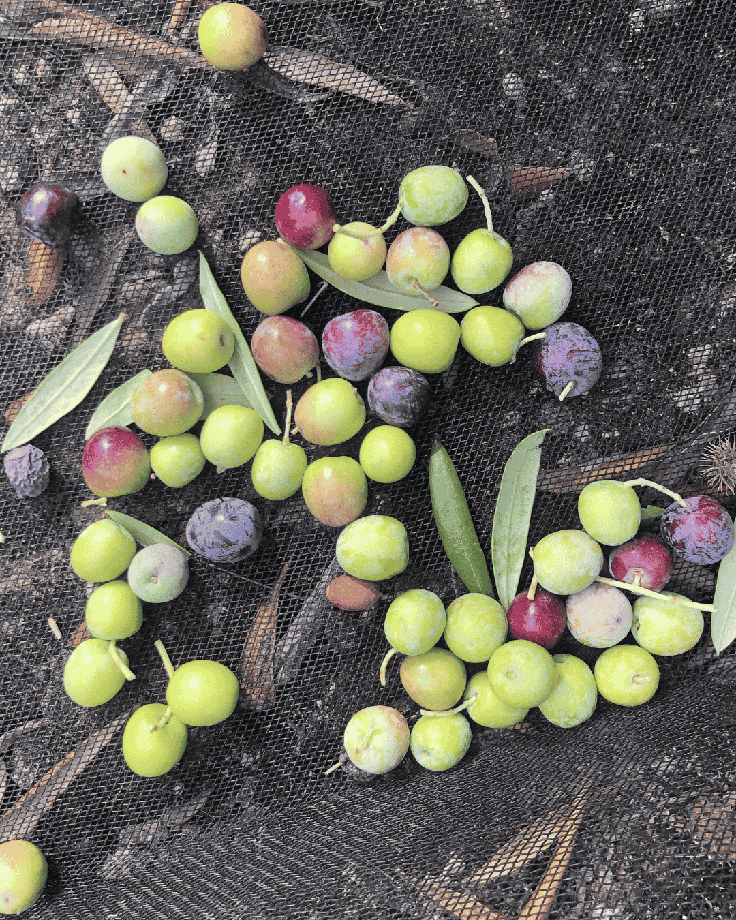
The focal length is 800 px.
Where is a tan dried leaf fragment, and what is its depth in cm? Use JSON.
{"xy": [116, 39], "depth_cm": 23.3}
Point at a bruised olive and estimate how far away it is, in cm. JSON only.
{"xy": [48, 213], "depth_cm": 22.4}
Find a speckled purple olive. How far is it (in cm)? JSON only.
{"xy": [225, 530], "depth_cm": 21.5}
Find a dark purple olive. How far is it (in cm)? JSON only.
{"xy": [568, 360], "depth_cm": 21.5}
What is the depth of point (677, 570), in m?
0.230
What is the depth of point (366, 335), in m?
0.215
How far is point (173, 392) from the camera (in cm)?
21.7
